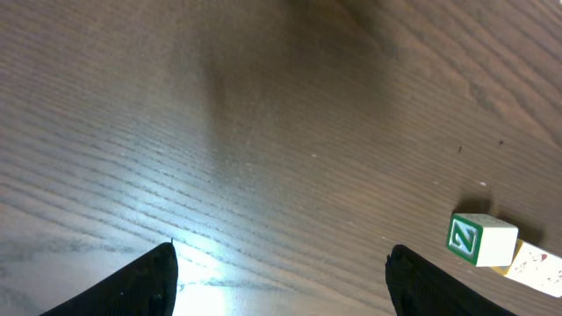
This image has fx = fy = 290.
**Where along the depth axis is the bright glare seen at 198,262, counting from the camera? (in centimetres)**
19.3 cm

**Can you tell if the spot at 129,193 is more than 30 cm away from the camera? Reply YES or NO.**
NO

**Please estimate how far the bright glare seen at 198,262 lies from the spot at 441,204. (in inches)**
7.4 in

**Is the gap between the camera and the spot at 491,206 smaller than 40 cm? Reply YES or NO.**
YES

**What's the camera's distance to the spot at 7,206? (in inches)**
6.5 in

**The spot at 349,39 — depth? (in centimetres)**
19.1 cm

